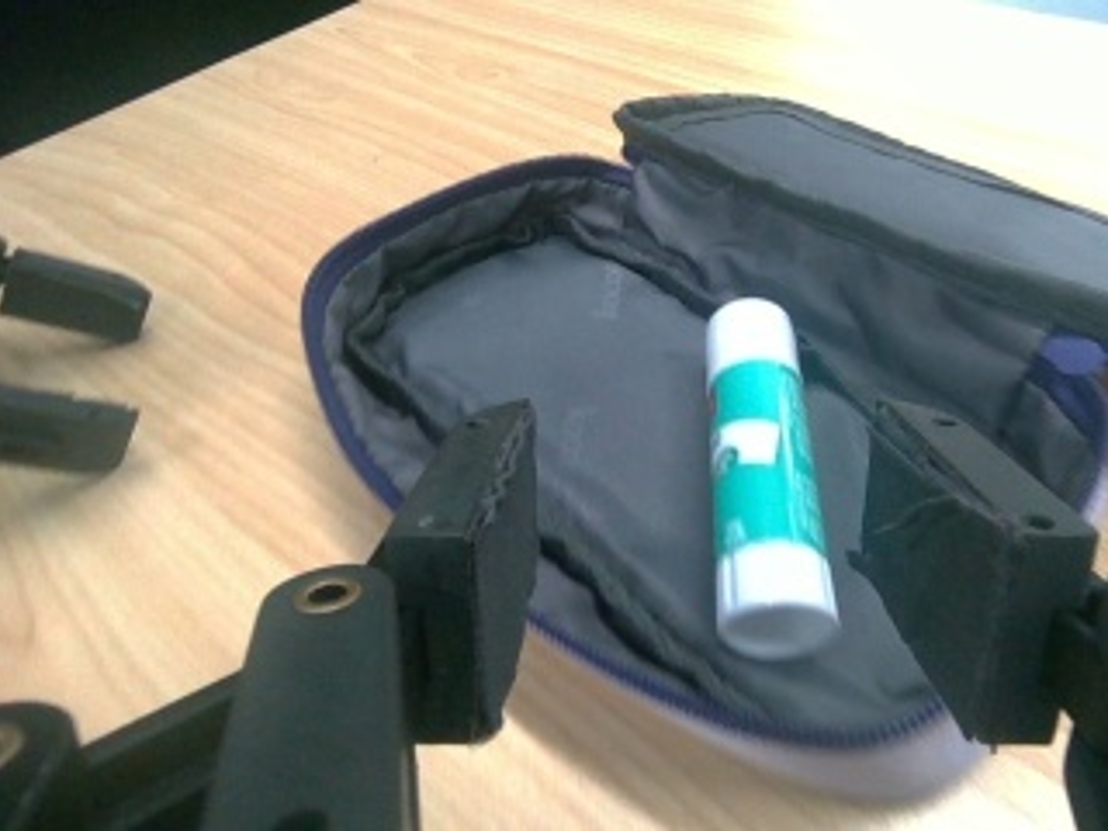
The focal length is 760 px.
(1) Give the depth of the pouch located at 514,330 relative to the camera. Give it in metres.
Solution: It's 0.246 m away.
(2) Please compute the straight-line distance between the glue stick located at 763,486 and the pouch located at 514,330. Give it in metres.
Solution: I get 0.111 m.
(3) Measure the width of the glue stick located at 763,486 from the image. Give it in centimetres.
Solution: Probably around 2.3 cm.
